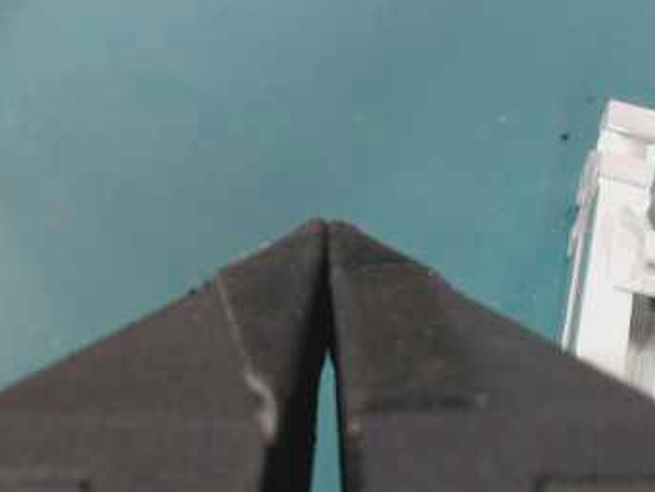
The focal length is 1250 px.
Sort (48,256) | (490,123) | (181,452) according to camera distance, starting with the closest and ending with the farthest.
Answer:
(181,452) → (48,256) → (490,123)

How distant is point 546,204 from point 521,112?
0.112 ft

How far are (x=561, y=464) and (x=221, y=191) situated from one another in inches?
9.23

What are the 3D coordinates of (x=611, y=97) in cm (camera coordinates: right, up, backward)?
(8.0, 4.2, -35.1)

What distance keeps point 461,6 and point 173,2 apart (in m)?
0.085

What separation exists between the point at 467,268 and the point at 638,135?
0.052m

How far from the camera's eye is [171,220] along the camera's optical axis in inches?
11.96

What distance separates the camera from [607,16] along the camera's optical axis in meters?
0.374

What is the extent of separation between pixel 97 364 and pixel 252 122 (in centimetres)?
23.7

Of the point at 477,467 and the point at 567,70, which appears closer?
the point at 477,467

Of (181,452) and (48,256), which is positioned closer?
(181,452)

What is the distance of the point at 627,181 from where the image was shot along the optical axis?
28.8 centimetres

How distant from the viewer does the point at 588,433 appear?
86 mm

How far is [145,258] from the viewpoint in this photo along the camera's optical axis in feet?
0.968

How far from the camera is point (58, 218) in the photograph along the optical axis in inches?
11.82

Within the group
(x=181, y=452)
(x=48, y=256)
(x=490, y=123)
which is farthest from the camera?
(x=490, y=123)

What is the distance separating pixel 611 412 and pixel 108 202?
230mm

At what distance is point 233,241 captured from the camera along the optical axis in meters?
0.301

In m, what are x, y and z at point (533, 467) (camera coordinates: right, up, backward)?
(0.014, -0.015, -0.082)

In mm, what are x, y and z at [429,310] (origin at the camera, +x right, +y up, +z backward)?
(9, -6, -110)

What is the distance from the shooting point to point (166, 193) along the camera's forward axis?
0.310 metres

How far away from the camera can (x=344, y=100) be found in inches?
13.31

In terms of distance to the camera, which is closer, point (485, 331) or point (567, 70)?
point (485, 331)
